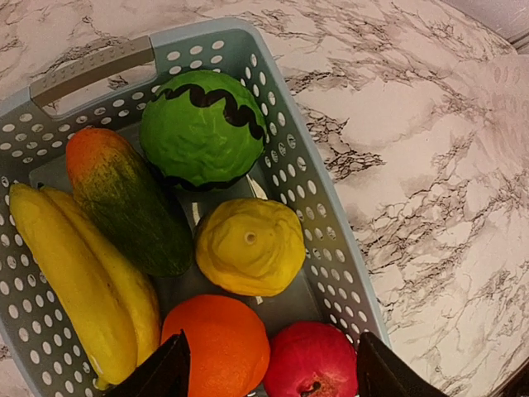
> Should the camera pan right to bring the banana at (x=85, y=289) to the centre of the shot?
no
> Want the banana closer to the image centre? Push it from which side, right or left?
left
